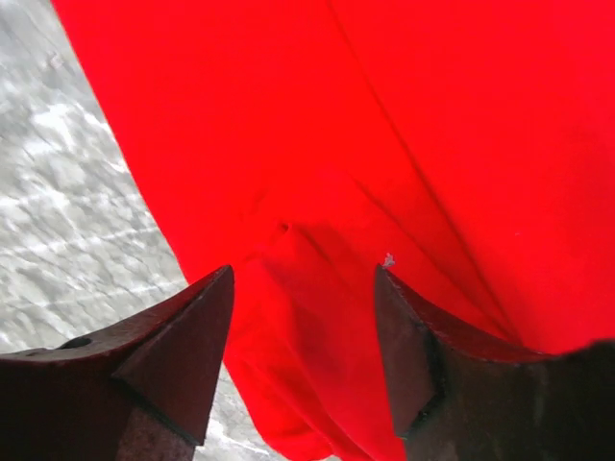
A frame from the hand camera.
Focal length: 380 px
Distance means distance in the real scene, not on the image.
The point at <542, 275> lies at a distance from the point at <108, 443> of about 19 cm.
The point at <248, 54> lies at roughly 18 cm from the camera.
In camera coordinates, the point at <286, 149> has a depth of 18 cm.
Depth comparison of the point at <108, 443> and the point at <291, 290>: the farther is the point at <291, 290>.
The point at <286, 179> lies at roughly 19 cm from the camera.
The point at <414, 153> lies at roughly 18 cm from the camera.
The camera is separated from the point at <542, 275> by 19 cm.
